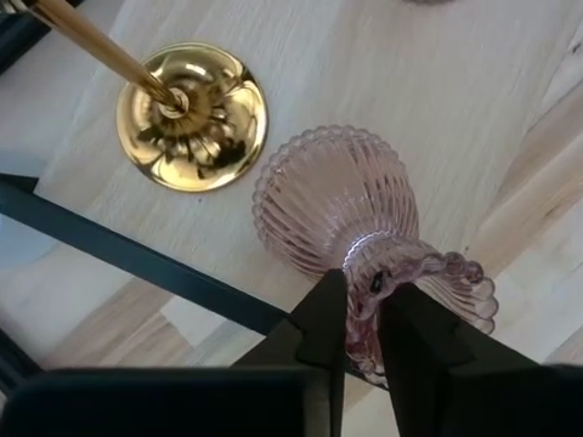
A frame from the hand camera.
(1) distance camera the gold candlestick at (192,117)
(Unit: cm) No need to be exact.
Solution: 19 centimeters
(2) What's the depth to point (406,341)? (Unit: cm) No need to be exact.
Solution: 7 centimeters
(3) Can you tell how far point (349,276) is from the camera? (Unit: cm) No need to be exact.
Solution: 11 centimeters
